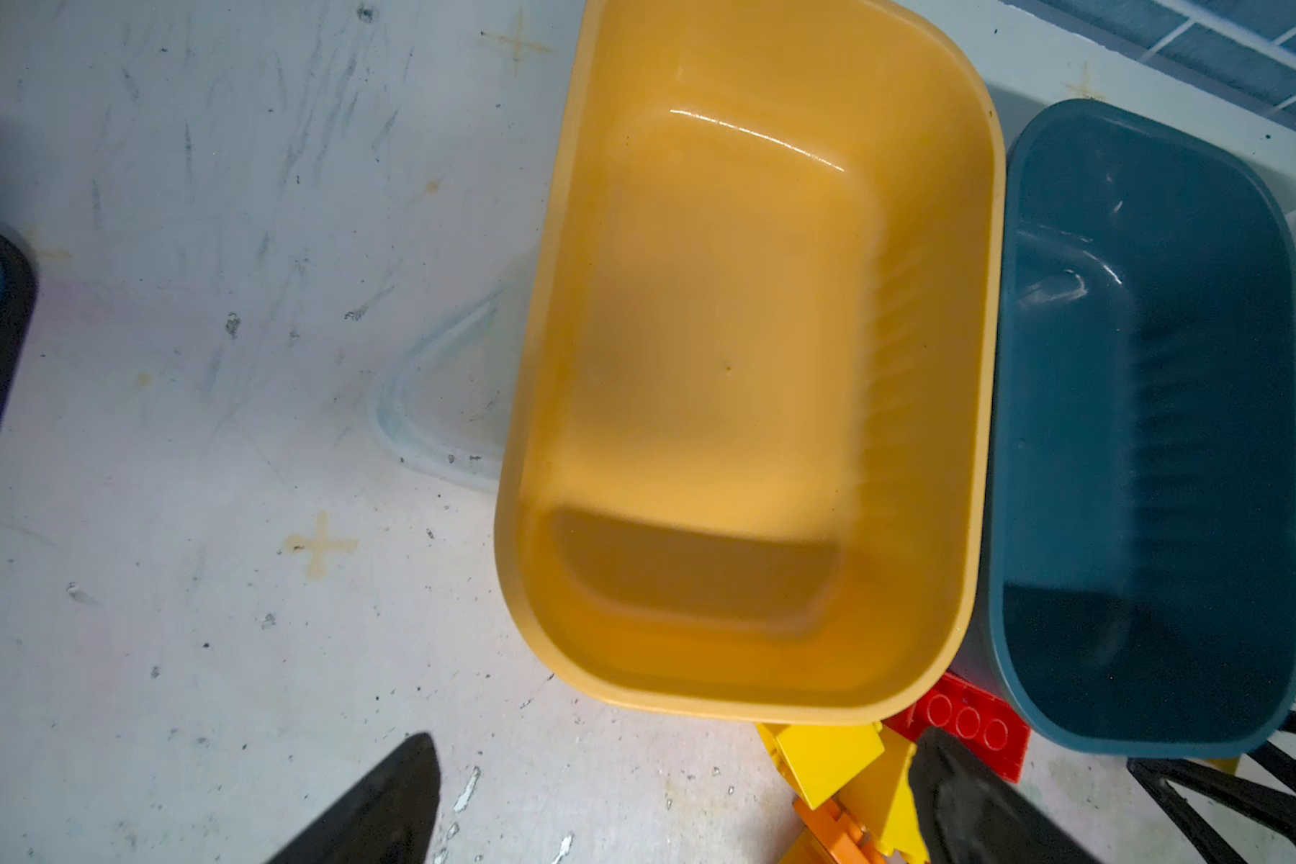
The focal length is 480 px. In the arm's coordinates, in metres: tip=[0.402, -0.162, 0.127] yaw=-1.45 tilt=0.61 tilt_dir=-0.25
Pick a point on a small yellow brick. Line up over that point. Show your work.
Small yellow brick: pixel (823, 754)
Where the gripper would land: (626, 670)
Error right in the picture ≈ 0.084 m
Error up in the picture ≈ -0.046 m
Picture right, in the arm's axes = (cos(yaw), sin(yaw)) = (cos(-1.45), sin(-1.45)) = (0.121, -0.993)
Picture up, in the arm's axes = (-sin(yaw), cos(yaw)) = (0.993, 0.121)
Move = error right × picture right + error up × picture up = 0.084 × (0.121, -0.993) + (-0.046) × (0.993, 0.121) = (-0.036, -0.089) m
New position = tip + move = (0.402, -0.162) + (-0.036, -0.089) = (0.366, -0.251) m
Distance to move = √((-0.036)² + (-0.089)²) = 0.096 m
Lined up before the move (within 0.02 m)? 0.096 ≥ 0.02, so no
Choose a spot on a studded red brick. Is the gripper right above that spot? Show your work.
Studded red brick: pixel (965, 722)
Where the gripper would land: (626, 670)
Error right in the picture ≈ 0.161 m
Error up in the picture ≈ -0.045 m
Picture right, in the arm's axes = (cos(yaw), sin(yaw)) = (cos(-1.45), sin(-1.45)) = (0.121, -0.993)
Picture up, in the arm's axes = (-sin(yaw), cos(yaw)) = (0.993, 0.121)
Move = error right × picture right + error up × picture up = 0.161 × (0.121, -0.993) + (-0.045) × (0.993, 0.121) = (-0.025, -0.165) m
New position = tip + move = (0.402, -0.162) + (-0.025, -0.165) = (0.377, -0.327) m
Distance to move = √((-0.025)² + (-0.165)²) = 0.167 m
Lined up (within 0.02 m)? 0.167 ≥ 0.02, so no
